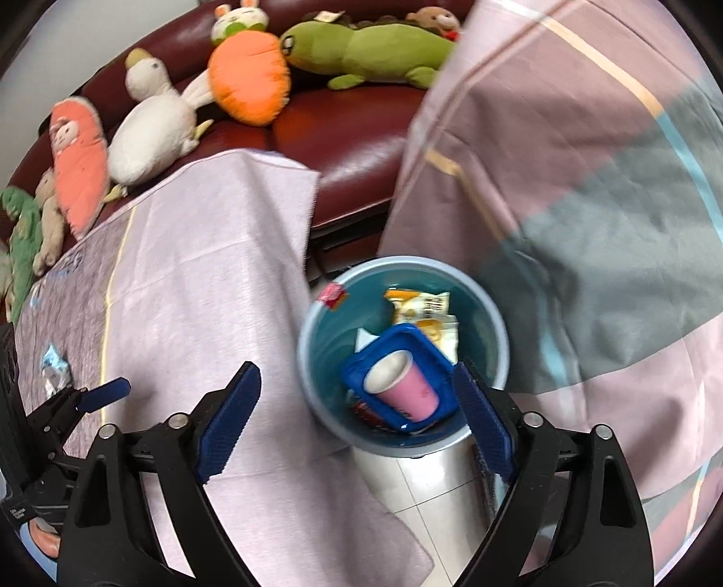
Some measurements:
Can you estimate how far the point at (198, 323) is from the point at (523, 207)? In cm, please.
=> Close to 33.7 cm.
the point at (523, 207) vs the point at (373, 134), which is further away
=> The farther one is the point at (373, 134).
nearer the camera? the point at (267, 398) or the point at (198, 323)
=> The point at (267, 398) is nearer.
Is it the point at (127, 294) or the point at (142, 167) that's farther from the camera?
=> Looks like the point at (142, 167).
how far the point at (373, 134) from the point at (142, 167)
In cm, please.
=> It's about 51.8 cm.
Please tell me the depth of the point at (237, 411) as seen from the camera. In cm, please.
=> Close to 8.8 cm.
